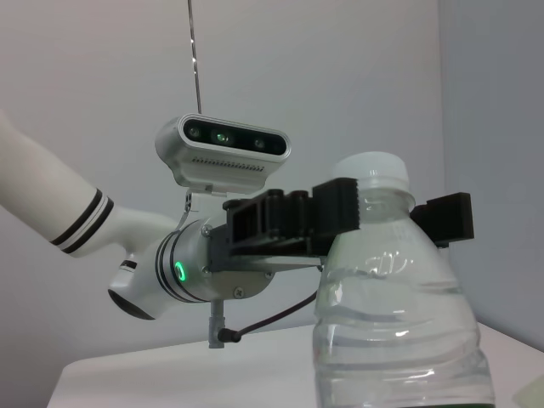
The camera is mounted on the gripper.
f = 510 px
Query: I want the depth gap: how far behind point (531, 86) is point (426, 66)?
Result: 191 mm.
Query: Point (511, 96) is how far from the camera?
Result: 682 mm.
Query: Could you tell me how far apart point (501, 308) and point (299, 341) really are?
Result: 295 mm.
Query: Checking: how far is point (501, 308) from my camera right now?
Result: 747 mm.
